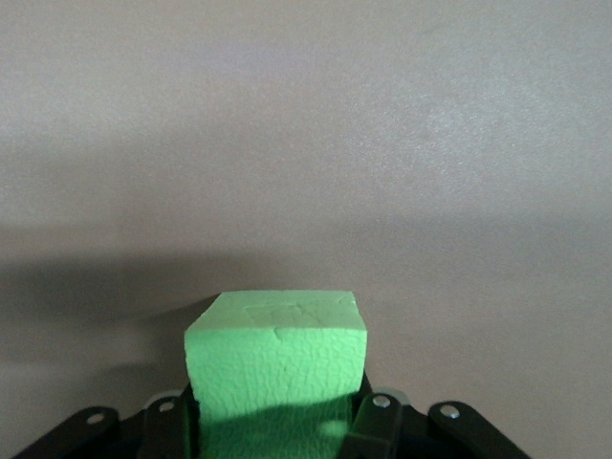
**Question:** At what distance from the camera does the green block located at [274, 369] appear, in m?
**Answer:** 0.116m

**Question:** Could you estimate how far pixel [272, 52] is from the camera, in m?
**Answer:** 0.166m

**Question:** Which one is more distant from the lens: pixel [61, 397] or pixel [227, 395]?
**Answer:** Pixel [61, 397]

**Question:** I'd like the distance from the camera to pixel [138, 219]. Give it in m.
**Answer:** 0.170m

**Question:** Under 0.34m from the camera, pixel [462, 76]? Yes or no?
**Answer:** Yes

